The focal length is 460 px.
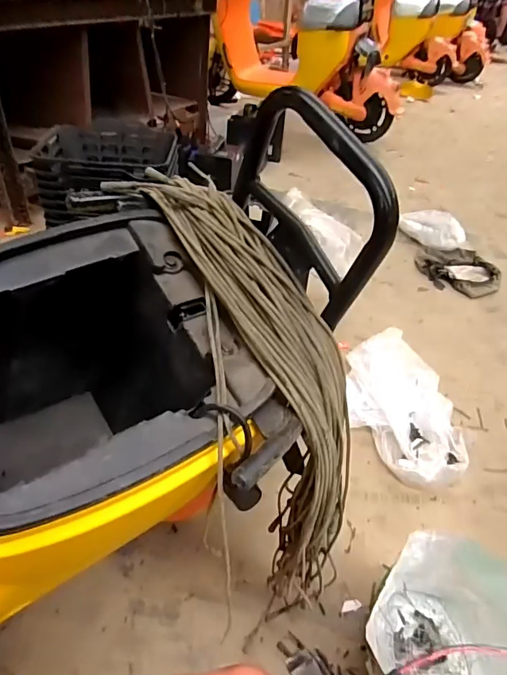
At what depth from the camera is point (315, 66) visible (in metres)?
2.427

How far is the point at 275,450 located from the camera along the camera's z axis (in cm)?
38.7

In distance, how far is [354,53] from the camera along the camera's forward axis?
242.1cm

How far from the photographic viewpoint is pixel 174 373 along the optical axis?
1.536 feet

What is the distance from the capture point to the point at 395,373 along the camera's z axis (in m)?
1.161

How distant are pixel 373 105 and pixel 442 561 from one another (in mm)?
2419

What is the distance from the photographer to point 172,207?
0.466 m

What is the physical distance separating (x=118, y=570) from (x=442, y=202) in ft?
6.608

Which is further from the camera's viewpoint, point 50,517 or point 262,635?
point 262,635

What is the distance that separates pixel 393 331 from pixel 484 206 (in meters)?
1.136

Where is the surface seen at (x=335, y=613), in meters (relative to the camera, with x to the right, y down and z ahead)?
(0.138, 0.463, 0.768)

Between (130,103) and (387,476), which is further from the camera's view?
(130,103)

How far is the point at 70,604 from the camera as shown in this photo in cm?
75.2

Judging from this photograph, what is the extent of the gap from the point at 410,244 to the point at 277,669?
59.11 inches

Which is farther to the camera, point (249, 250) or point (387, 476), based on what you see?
point (387, 476)

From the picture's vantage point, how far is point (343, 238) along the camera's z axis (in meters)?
1.166

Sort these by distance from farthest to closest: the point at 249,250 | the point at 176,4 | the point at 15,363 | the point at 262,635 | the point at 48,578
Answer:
the point at 176,4
the point at 262,635
the point at 48,578
the point at 15,363
the point at 249,250

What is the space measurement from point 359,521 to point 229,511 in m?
0.264

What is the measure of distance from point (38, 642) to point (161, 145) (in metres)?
1.118

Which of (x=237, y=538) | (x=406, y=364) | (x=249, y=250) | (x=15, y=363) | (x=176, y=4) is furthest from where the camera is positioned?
(x=176, y=4)

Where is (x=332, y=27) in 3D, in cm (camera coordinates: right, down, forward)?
(39.8, -156.0, 230.3)

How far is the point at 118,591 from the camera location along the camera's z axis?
2.521 ft

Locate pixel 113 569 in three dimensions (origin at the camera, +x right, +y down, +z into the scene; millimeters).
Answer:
(-244, 404, 796)
